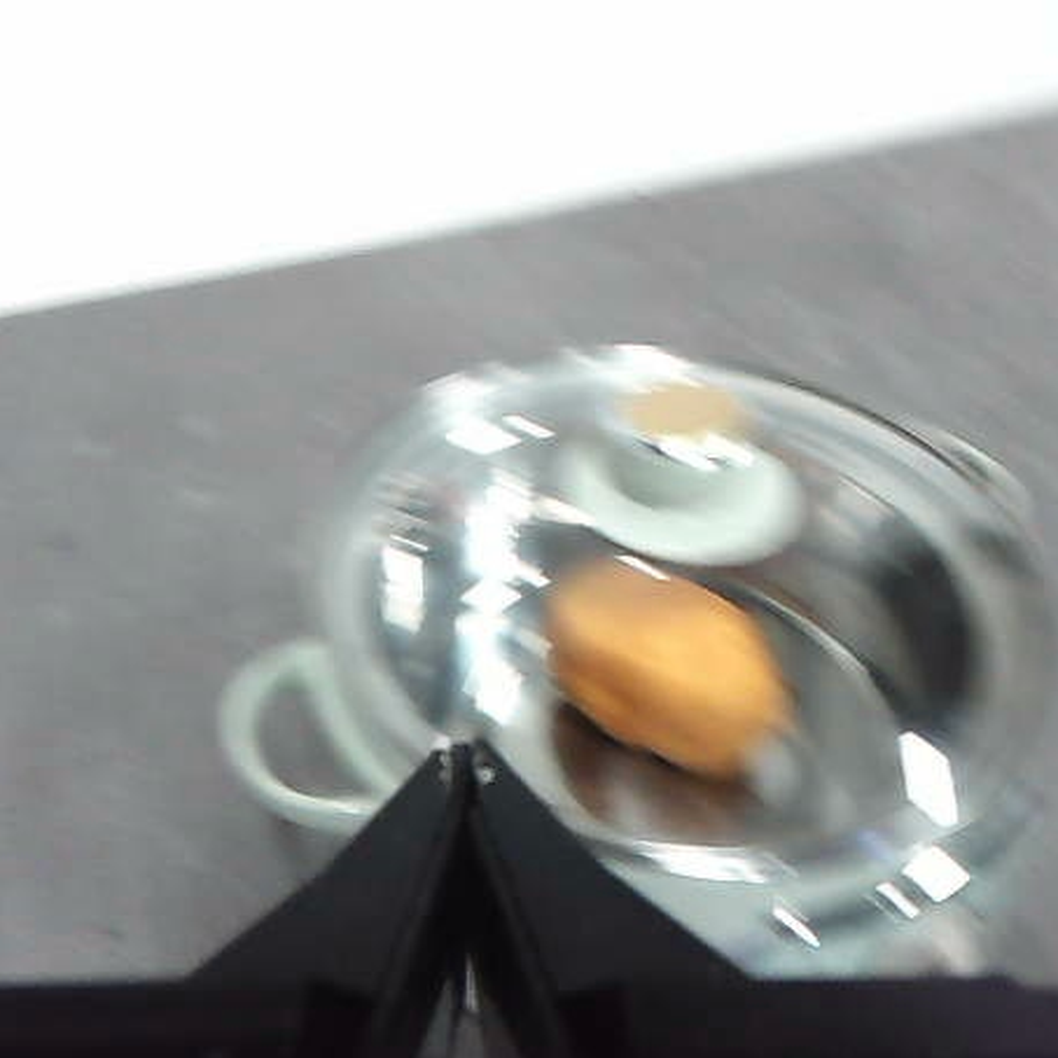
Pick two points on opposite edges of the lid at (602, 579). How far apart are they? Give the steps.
Real size ~ 23.1 cm
Edge pixels: (347, 487), (1028, 732)
Apparent size = sqrt((1028 - 347)**2 + (732 - 487)**2) = 724 px
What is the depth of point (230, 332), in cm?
73.1
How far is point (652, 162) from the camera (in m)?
0.861
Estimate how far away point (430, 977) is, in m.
0.099
